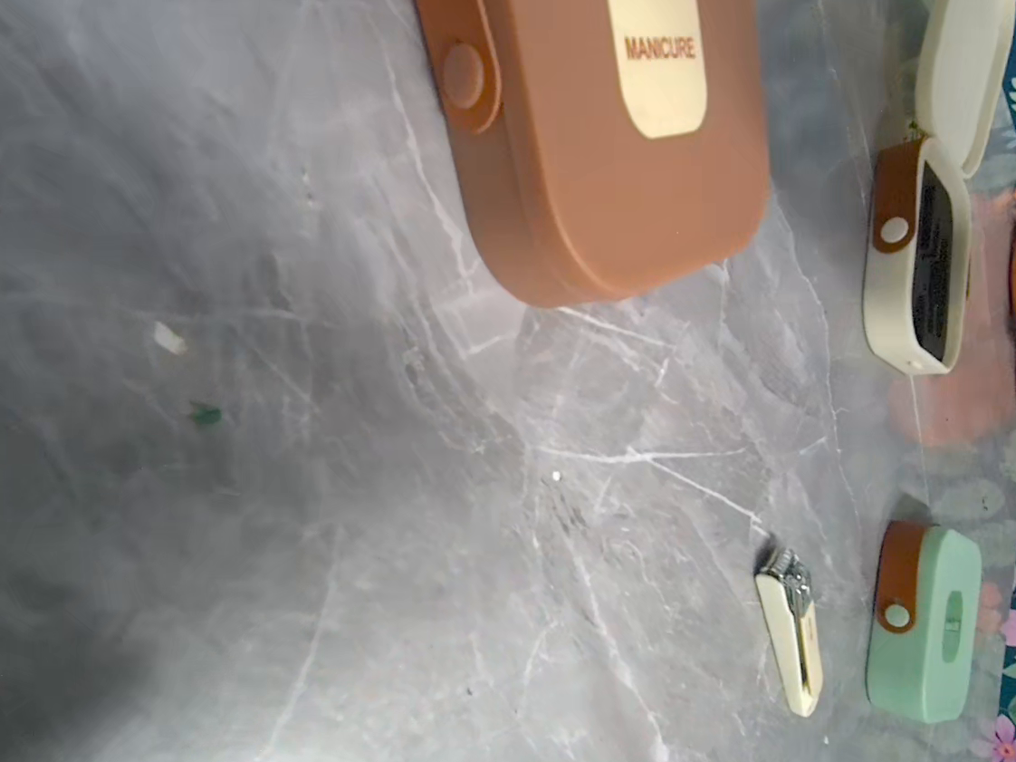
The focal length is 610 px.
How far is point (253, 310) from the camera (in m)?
0.118
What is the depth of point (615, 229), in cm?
14.5
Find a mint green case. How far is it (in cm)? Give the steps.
Position in the image: (918, 662)
Edges: (911, 718), (940, 528)
Size in pixels = sqrt((940 - 911)^2 + (718 - 528)^2) = 192 px
Physical size ≈ 10.2 cm
Distance = focal length * physical size / size in pixels = 610 * 10.2 / 192 = 32.4 cm
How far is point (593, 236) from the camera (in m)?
0.139
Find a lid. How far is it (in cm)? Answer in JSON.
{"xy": [966, 46], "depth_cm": 33.8}
